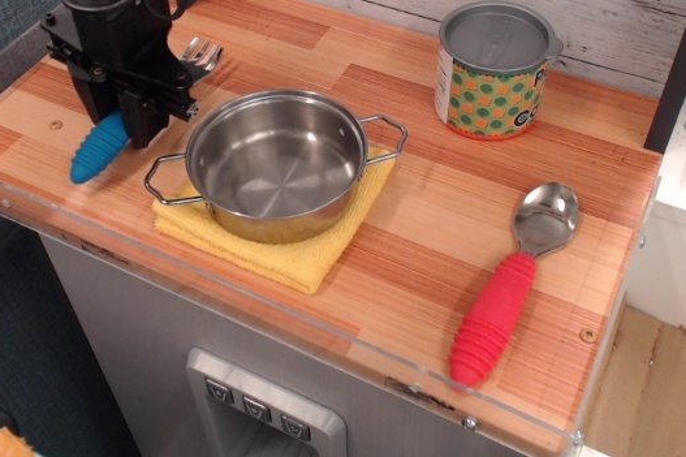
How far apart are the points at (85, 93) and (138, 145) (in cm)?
4.3
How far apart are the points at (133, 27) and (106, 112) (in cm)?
7.7
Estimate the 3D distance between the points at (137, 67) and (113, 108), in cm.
6.5
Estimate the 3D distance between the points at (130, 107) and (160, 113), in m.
0.035
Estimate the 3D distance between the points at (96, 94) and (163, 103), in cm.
4.8
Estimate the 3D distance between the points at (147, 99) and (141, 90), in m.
0.006
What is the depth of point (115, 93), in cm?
48.0
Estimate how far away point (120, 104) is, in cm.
49.0
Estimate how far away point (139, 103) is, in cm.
43.8
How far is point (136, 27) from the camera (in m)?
0.425
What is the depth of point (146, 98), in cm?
43.9
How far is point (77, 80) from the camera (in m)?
0.454
